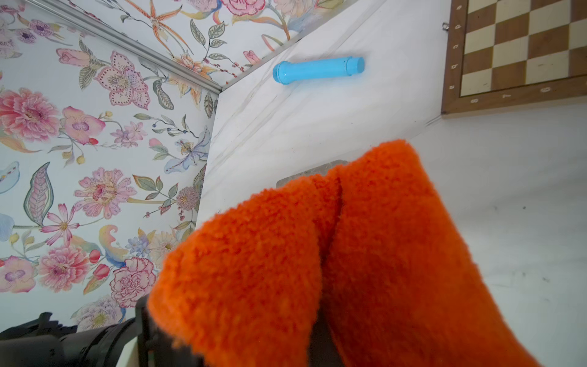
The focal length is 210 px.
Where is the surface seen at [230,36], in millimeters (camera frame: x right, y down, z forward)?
(-169, -389, 613)

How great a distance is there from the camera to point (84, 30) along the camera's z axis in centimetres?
62.6

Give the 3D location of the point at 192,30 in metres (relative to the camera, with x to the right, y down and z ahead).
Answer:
(-0.285, -0.409, 0.616)

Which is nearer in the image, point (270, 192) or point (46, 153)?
point (270, 192)

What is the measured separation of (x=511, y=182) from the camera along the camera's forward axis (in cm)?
21.4

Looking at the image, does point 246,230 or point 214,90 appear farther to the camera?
point 214,90

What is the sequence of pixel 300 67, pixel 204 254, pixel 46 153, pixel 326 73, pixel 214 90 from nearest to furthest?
pixel 204 254 → pixel 326 73 → pixel 300 67 → pixel 46 153 → pixel 214 90

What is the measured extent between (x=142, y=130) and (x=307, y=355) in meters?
0.876

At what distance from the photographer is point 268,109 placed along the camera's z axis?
1.856 feet

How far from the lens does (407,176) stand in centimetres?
7.5

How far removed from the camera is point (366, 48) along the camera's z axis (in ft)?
1.213

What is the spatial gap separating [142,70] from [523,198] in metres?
0.990

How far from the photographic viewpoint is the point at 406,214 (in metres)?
0.072

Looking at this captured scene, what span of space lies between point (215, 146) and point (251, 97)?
245 mm

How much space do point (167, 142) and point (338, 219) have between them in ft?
2.838

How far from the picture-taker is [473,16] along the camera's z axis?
0.251 meters

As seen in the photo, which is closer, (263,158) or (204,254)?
(204,254)

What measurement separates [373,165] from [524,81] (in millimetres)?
262

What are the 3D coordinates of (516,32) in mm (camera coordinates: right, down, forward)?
(249, -144, 220)

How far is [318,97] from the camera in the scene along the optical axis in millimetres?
434

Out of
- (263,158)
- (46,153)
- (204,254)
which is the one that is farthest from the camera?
(46,153)

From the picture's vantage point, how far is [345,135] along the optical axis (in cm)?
36.9

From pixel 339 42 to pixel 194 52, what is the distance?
53.1cm
